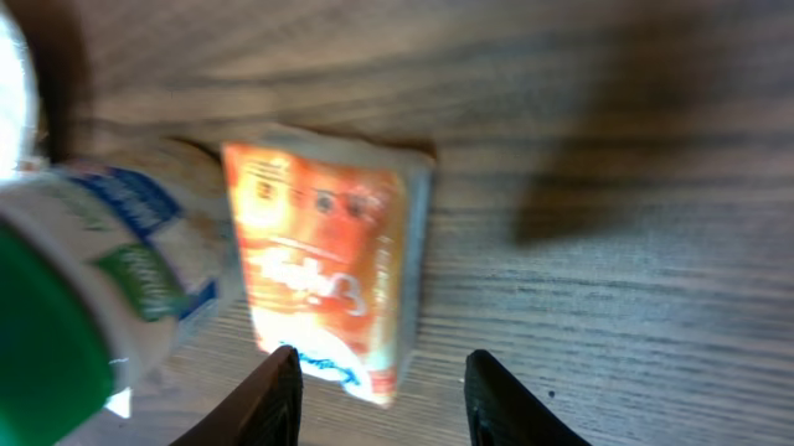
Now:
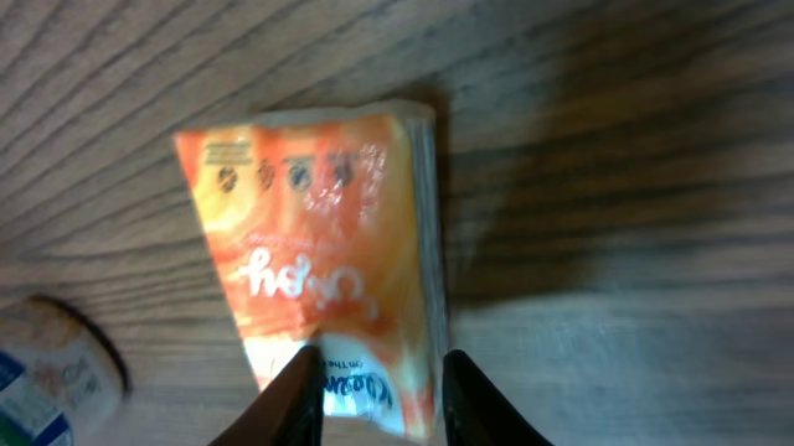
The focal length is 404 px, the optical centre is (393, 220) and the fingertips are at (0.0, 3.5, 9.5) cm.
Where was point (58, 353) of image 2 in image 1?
[212, 201]
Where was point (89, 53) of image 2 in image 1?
out of view
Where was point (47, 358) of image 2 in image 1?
[201, 205]
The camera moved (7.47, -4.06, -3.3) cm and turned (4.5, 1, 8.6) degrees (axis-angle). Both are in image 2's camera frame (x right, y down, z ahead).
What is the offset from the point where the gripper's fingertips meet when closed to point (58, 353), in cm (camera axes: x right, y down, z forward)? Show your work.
In image 1: (212, 201)
Lens distortion: small
Corrected for the turn = (212, 201) rotated by (-4.5, -1, -8.6) degrees = (205, 261)
Disparity in x = 205 - 58 = 147 px
Pixels from centre = 205 - 393 = -188 px
Depth = (focal length · move right - pixels from centre · move ahead) / disparity = (404 · 7.47 - (-188) · (-3.3)) / 147 = (3017.88 - 620.4) / 147 = 2397.48 / 147 = 16.3 cm
Right of the camera ≈ -13.7 cm
Down from the camera ≈ 5.4 cm
Offset = (right, down, depth) - fingertips = (-13.7, 5.4, 16.3) - (0.0, 3.5, 9.5) = (-13.7, 1.9, 6.8) cm
Is that point where the fingertips would close? no
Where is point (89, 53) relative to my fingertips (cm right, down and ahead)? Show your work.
In image 1: out of view, so can't triangulate
Depth ≈ 11.3 cm
Right of the camera = (x - centre x) · depth / focal length = (89 - 393) · 11.3 / 404 = -8.5 cm
Down from the camera = (y - centre y) · depth / focal length = (53 - 220) · 11.3 / 404 = -4.7 cm
Offset = (right, down, depth) - fingertips = (-8.5, -4.7, 11.3) - (0.0, 3.5, 9.5) = (-8.5, -8.2, 1.8) cm
Is that point where the fingertips would close? no
